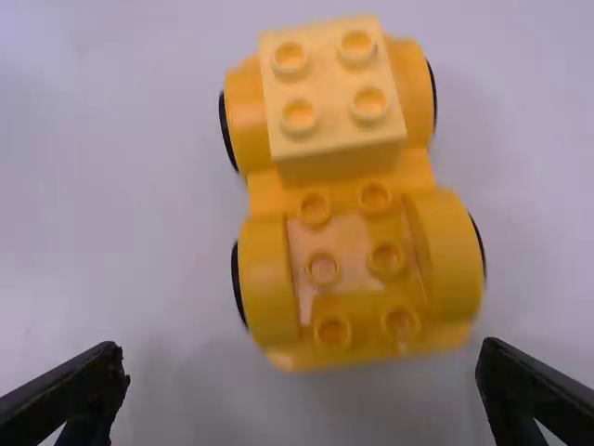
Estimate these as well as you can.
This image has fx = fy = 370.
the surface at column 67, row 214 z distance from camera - 5 inches
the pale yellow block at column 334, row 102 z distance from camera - 3 inches
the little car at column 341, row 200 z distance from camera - 4 inches
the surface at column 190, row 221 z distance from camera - 5 inches
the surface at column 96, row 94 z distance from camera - 6 inches
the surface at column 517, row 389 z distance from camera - 3 inches
